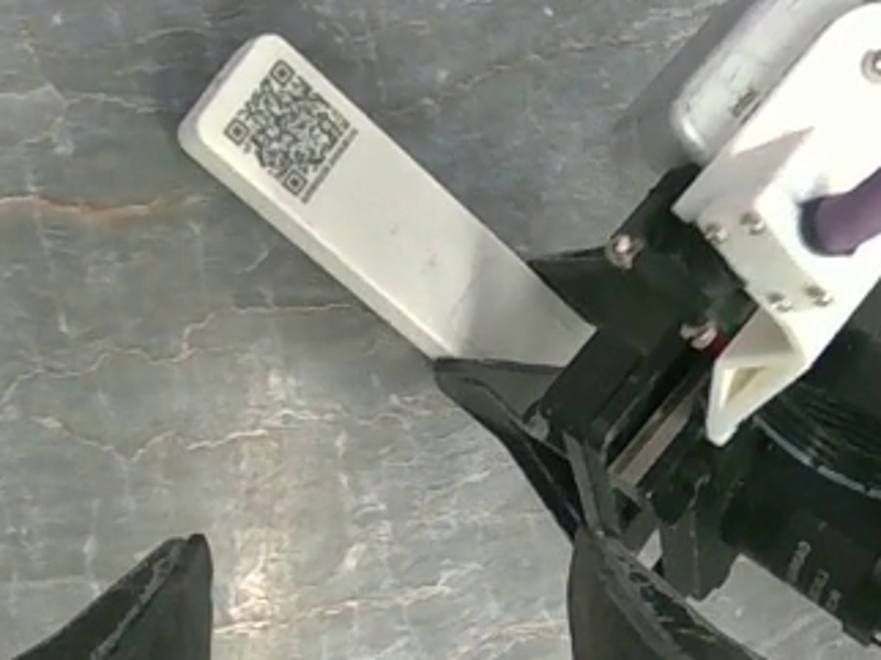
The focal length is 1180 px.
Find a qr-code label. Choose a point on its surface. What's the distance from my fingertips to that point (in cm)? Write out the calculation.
Where the fingertips would meet: at (389, 567), depth ≈ 14.9 cm
Qr-code label: at (288, 124), depth ≈ 29.7 cm
Ahead = object depth - fingertip depth = 29.7 - 14.9 = 14.8 cm
Right of the fingertips ≈ -2.7 cm
Down from the fingertips ≈ -9.2 cm
Total distance = √(ahead² + right² + down²) = √(14.8² + (-2.7)² + (-9.2)²) = 17.6 cm
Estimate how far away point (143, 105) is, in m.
0.311
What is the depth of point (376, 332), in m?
0.348
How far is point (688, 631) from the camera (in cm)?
11.0
